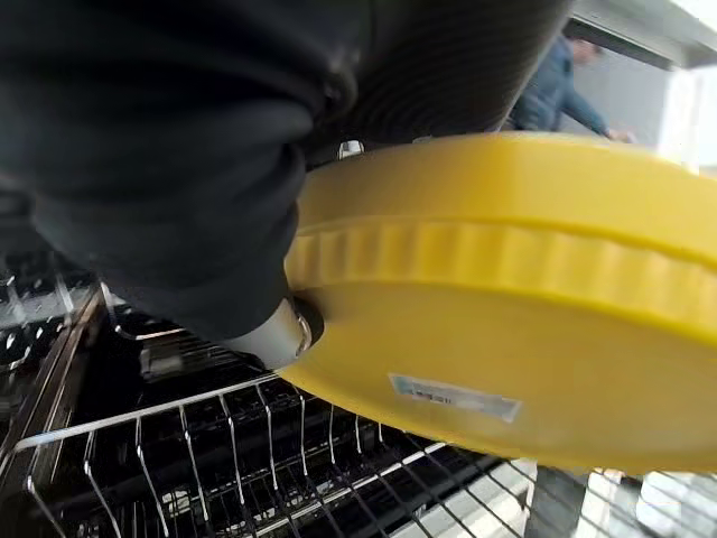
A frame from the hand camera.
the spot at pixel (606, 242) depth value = 7 centimeters.
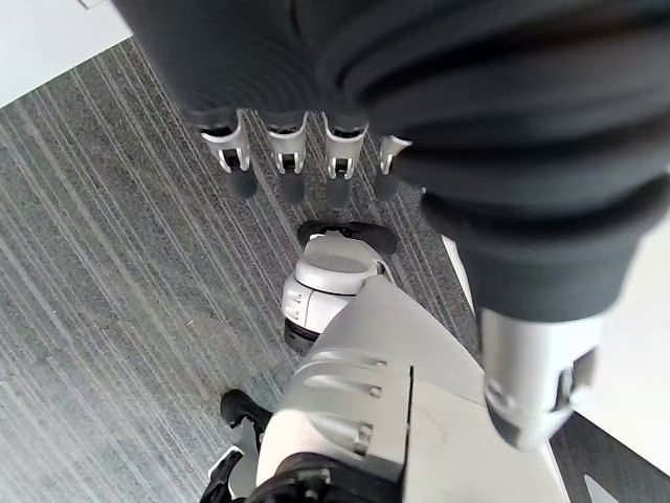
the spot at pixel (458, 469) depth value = 11 centimeters.
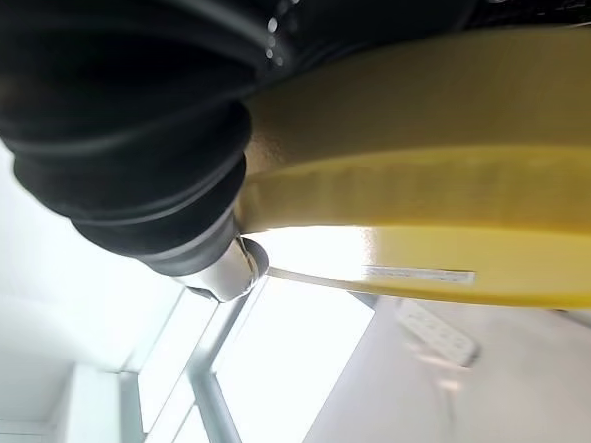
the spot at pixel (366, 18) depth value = 7 centimeters.
